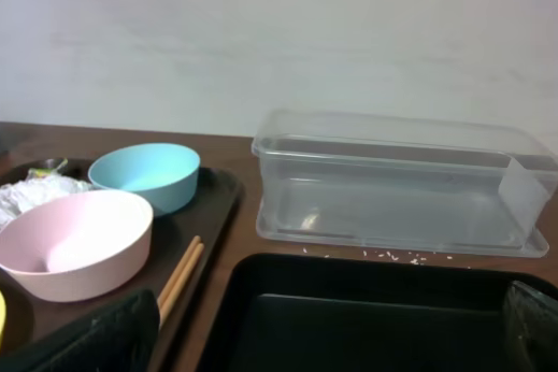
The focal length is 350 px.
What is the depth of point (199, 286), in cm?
31.5
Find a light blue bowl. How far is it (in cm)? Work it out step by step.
Position in the image: (149, 169)
Edge pixels: (111, 151), (194, 192)
Apparent size = √((194 - 111)² + (192 - 151)²) = 93 px
Real size ≈ 11.5 cm
Distance from the camera = focal length · real size / apparent size = 350 · 11.5 / 93 = 43.3 cm
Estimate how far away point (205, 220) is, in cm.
40.0
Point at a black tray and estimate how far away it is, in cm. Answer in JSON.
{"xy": [327, 319], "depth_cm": 29.3}
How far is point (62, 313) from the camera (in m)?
0.282
